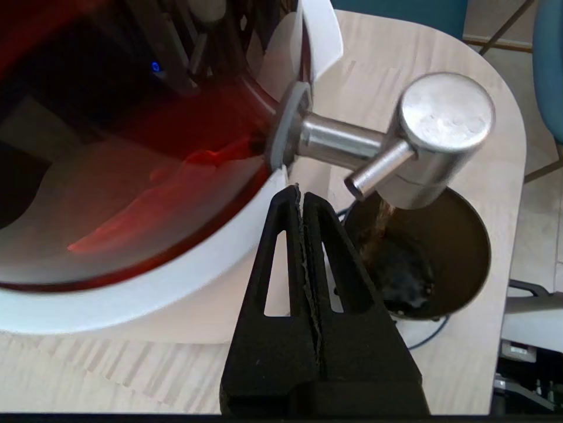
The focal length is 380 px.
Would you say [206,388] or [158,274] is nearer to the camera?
[158,274]

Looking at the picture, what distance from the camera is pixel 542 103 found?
33.92 inches

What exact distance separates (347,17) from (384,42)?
0.194 ft

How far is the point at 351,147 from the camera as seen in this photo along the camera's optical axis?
12.4cm

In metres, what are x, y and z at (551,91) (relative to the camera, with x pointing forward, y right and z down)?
(0.841, 0.570, -0.254)

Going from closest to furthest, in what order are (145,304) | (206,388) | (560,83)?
(145,304) → (206,388) → (560,83)

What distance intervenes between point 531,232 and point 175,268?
1.221 metres

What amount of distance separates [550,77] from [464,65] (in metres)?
0.578

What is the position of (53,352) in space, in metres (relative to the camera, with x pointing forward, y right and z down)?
(0.361, -0.224, 0.138)

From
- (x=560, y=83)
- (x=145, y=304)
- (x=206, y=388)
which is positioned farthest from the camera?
(x=560, y=83)

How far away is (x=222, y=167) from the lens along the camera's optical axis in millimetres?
122

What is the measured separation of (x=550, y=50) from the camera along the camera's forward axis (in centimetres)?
85.7

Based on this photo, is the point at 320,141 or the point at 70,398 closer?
the point at 320,141

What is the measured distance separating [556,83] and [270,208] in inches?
37.57

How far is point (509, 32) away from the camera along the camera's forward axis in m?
1.264

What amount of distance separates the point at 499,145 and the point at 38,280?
0.405 metres

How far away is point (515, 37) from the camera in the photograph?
127.0cm

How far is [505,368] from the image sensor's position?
2.748 feet

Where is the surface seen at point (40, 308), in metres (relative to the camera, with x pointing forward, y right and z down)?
(0.118, -0.078, 0.031)

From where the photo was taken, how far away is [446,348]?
1.079 feet

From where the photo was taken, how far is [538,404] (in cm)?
75.4

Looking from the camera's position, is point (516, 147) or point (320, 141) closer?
point (320, 141)

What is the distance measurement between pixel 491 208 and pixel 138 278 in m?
0.341
